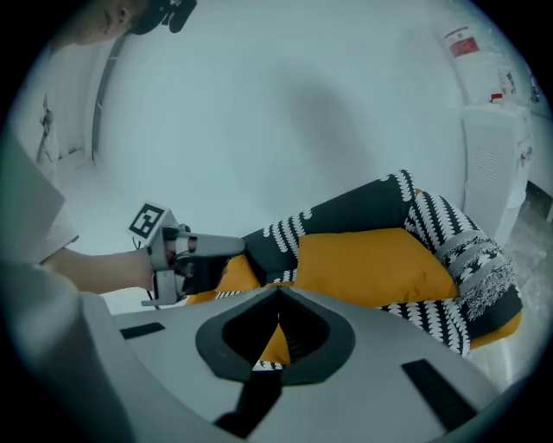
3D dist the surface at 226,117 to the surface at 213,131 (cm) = 10.1
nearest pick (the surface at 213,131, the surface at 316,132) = surface at 316,132
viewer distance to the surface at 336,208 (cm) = 57.8
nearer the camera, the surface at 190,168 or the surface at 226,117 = surface at 226,117
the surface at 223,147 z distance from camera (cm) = 58.2
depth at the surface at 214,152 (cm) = 60.6
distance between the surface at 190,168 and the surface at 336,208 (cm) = 86.4
